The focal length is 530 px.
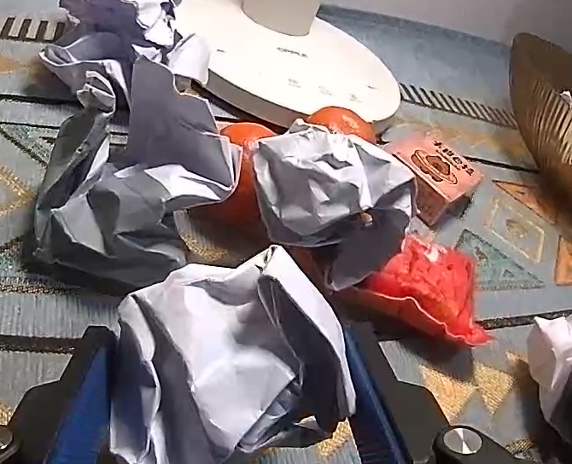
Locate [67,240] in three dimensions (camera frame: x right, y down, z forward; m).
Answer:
(-0.068, 0.003, 0.153)

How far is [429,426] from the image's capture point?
0.09 meters

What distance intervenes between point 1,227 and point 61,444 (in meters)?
0.12

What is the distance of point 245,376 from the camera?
0.10 metres

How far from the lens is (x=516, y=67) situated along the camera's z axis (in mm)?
352

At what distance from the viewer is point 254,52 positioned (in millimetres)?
300

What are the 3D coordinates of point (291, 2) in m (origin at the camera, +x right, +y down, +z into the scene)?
(0.006, -0.152, 0.326)

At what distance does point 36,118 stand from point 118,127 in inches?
1.54

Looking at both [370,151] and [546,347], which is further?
[546,347]

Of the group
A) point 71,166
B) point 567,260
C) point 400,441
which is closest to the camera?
point 400,441

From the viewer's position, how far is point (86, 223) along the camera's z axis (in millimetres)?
156

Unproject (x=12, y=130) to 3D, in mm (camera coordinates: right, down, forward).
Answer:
(-119, -44, 203)

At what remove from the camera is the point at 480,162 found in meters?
0.36

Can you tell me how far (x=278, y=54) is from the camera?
31.3 cm

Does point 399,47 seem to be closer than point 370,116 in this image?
No

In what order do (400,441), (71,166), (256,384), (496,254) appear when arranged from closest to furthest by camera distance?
(400,441)
(256,384)
(71,166)
(496,254)

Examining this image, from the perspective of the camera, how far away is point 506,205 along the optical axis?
1.066ft

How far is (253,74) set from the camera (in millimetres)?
281

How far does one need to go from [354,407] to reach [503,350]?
152 mm

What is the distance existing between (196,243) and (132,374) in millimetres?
103

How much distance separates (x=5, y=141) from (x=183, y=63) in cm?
8.5

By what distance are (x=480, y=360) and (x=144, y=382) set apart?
6.50 inches

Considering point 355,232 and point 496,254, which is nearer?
point 355,232
